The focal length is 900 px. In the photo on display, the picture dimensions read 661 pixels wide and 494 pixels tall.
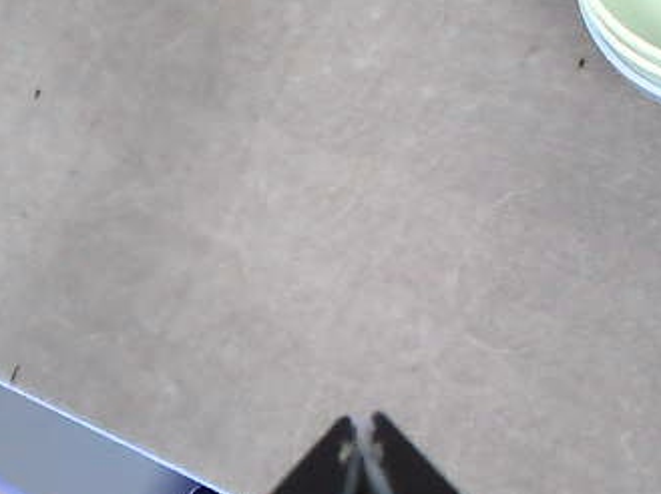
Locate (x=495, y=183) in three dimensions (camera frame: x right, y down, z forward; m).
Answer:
(0.078, -0.030, 0.425)

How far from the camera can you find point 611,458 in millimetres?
382

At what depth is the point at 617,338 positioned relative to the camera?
1.286ft

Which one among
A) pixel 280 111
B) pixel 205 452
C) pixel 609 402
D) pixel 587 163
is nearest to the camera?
pixel 609 402

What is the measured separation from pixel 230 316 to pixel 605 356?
0.18m

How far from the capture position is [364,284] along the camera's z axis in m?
0.43

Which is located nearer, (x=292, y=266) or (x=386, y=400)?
(x=386, y=400)

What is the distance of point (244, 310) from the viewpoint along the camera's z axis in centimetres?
45.3

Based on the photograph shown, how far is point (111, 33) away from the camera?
0.52 m

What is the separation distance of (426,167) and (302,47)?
0.10 meters

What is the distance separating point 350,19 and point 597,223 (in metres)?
0.17

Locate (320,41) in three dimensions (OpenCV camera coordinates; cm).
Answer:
(-0.5, -10.7, 47.2)

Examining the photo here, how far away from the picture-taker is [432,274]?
425 mm

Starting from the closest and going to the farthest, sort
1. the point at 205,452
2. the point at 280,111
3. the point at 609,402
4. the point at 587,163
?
the point at 609,402 < the point at 587,163 < the point at 205,452 < the point at 280,111

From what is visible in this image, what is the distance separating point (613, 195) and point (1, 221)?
0.33 meters

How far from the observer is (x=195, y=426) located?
0.45 m

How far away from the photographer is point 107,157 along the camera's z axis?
498mm

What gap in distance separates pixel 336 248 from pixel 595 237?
12.3cm

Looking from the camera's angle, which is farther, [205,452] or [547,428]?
[205,452]

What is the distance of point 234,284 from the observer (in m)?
0.46

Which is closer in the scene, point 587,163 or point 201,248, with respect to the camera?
point 587,163

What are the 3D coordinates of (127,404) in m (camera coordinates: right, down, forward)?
(-0.102, 0.080, 0.460)

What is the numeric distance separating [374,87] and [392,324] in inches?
4.77
